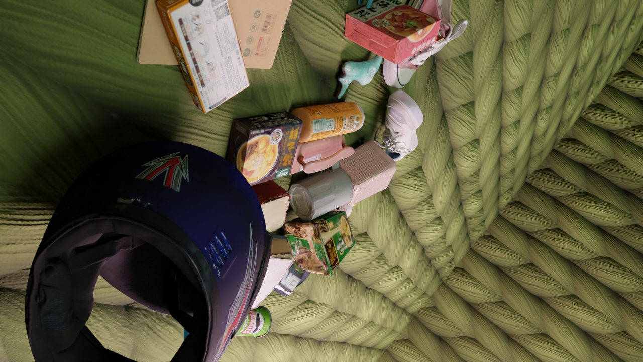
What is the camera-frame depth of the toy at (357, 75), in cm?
81.9
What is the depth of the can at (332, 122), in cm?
80.9
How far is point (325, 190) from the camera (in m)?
0.868
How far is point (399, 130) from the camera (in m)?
0.946
